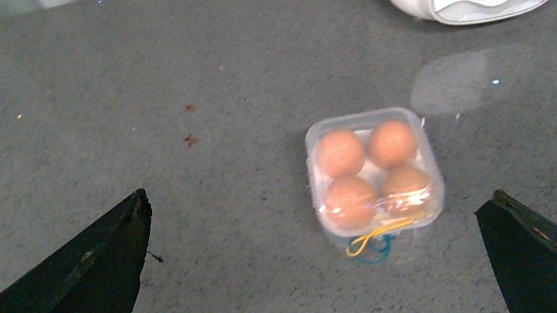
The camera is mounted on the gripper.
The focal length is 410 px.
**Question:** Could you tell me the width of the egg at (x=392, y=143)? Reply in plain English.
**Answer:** Side to side, the width of the egg at (x=392, y=143) is about 3.9 centimetres.

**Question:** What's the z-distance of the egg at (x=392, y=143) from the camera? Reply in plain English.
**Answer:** The distance between the camera and the egg at (x=392, y=143) comes out to 33.8 centimetres.

